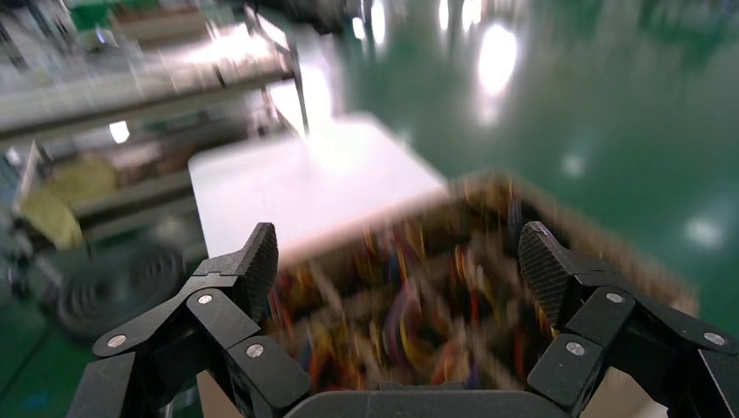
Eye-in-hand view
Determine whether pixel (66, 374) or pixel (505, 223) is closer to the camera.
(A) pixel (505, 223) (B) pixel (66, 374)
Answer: A
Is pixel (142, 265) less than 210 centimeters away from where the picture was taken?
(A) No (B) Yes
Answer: B
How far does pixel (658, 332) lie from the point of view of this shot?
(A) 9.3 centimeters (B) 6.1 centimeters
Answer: A
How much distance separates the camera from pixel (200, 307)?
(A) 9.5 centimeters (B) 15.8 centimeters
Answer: A
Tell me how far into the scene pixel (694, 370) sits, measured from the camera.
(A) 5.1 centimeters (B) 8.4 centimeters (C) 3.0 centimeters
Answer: B
